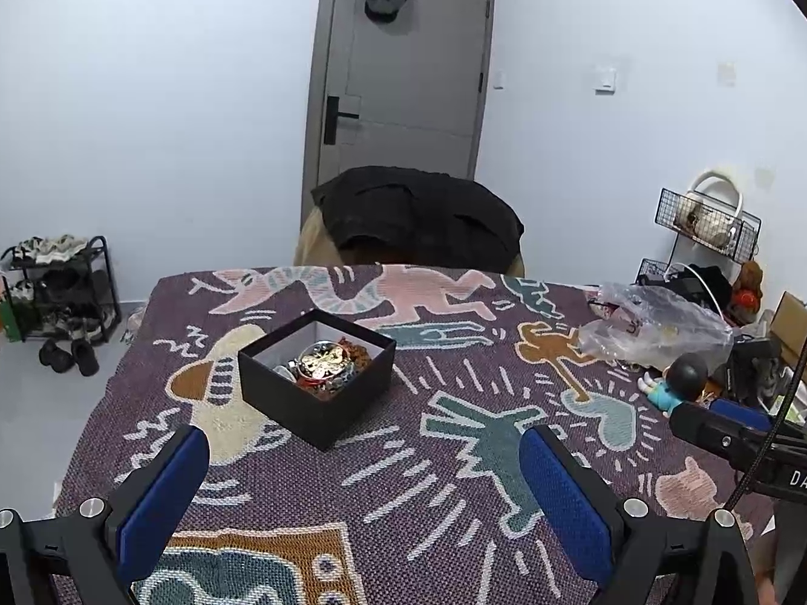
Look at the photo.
<question>What's the as-the-crow-flies distance from the black box near [316, 420] to the purple patterned woven cloth near [400, 554]? Reply in plain English.</question>
<answer>Between the black box near [316, 420] and the purple patterned woven cloth near [400, 554], the distance is 12.6 cm.</answer>
<question>Can you estimate how wide the black box actually is? Reply in plain English.</question>
<answer>The physical width of the black box comes out to 12.1 cm.</answer>
<question>distance camera the black box
Reply in plain English.</question>
<answer>The black box has a depth from the camera of 29.3 cm.</answer>
